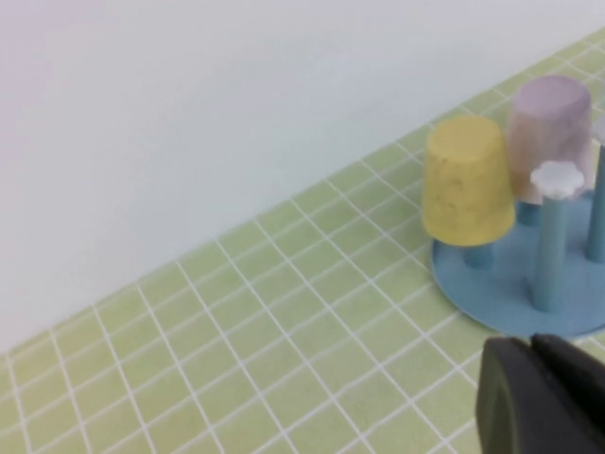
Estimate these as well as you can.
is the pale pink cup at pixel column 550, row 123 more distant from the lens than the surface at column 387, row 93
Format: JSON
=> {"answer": false}
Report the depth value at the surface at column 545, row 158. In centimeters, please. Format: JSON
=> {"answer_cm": 48.1}
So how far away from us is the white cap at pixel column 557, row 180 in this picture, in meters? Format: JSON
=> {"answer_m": 0.444}
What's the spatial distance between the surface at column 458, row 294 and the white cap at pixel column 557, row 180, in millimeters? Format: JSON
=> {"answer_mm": 159}
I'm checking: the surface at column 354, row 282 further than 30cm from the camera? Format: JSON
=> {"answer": true}
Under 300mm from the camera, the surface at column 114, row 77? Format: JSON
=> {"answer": false}
